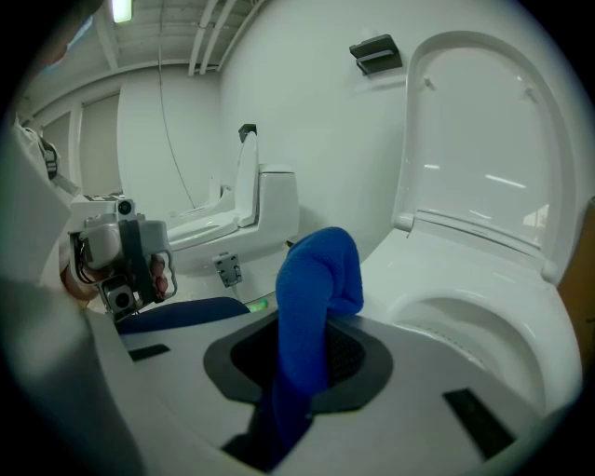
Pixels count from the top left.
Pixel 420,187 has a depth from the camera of 9 inches.
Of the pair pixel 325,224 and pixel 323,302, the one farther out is pixel 325,224.
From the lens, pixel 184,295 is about 32 inches away.
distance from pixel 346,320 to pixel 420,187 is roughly 13 inches
